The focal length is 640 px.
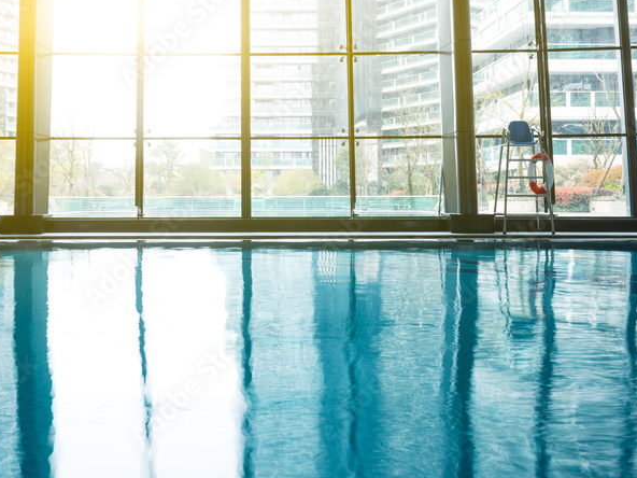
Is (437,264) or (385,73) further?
(385,73)

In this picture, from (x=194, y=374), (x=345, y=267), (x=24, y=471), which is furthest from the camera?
(x=345, y=267)

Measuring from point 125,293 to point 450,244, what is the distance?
445 centimetres

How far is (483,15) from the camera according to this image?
8.54 metres

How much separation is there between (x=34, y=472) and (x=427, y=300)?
2.40 meters

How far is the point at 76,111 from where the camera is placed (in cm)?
810

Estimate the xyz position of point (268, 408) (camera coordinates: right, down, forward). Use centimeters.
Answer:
(-12, 39, 147)

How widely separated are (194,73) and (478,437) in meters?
7.70

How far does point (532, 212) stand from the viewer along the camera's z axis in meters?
8.42

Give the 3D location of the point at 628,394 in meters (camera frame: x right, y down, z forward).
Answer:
(0.74, 0.37, 1.63)

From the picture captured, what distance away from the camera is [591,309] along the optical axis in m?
2.99

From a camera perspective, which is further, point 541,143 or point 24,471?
point 541,143

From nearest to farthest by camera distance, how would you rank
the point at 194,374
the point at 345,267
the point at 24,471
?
the point at 24,471 → the point at 194,374 → the point at 345,267

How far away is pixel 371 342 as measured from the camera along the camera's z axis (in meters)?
2.22

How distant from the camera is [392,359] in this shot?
198 cm

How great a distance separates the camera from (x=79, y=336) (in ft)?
7.40

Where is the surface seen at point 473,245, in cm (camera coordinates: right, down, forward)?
(161, 7, 696)

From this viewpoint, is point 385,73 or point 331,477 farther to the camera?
point 385,73

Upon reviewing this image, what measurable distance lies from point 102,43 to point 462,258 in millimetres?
5447

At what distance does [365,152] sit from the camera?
849 centimetres

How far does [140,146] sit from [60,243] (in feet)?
5.72

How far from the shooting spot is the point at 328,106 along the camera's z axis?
8460mm

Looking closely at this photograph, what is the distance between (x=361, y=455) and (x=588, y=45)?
8.49 m
